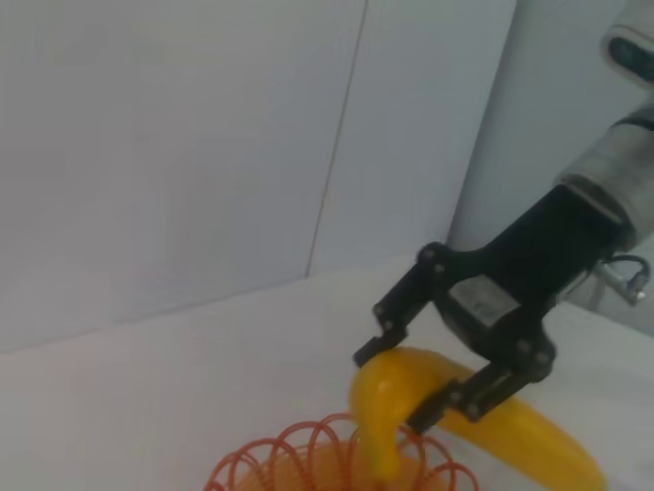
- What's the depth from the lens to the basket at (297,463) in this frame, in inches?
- 15.4 inches.
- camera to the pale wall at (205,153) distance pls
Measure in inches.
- 22.1 inches.
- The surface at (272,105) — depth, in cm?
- 60.3 centimetres.
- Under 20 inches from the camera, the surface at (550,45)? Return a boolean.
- False
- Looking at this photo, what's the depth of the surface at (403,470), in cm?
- 41.7 centimetres.
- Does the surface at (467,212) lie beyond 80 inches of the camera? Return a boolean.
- False
